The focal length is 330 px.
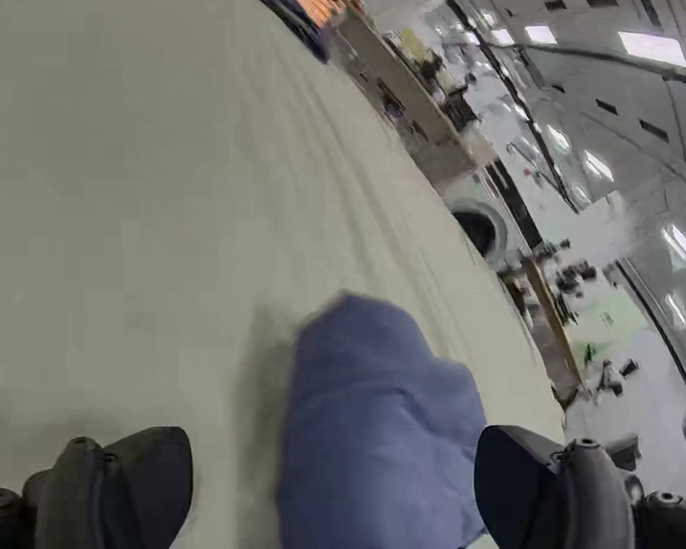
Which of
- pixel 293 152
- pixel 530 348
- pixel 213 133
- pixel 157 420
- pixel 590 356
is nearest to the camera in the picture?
pixel 157 420

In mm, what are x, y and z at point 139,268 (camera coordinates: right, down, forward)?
(-89, -3, 129)

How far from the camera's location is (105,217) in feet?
0.404

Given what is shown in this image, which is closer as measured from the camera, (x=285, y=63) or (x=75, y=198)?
(x=75, y=198)

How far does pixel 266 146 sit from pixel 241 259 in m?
0.128

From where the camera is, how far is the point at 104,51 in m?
0.154

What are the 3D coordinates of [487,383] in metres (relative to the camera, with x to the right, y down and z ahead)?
(0.224, 0.168, 0.469)

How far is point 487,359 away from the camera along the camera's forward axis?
542 mm

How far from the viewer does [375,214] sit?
399mm

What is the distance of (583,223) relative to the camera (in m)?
5.895

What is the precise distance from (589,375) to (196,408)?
5218mm

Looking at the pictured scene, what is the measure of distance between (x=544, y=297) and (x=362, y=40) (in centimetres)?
167.5

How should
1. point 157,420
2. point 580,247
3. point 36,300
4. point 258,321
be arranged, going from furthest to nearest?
point 580,247 → point 258,321 → point 157,420 → point 36,300

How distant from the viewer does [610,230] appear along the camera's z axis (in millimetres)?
5503

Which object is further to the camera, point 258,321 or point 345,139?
point 345,139

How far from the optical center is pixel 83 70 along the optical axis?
135 millimetres

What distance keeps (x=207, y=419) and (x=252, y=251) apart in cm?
10.4

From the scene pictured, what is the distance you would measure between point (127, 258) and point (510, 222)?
1685mm

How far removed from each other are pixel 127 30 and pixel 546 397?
134.5 centimetres

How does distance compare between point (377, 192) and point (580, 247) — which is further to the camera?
point (580, 247)

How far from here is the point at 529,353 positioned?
103.6 centimetres

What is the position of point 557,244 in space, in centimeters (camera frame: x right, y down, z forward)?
(379.0, -53.2, 512.3)

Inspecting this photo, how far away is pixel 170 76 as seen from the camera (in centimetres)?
20.1
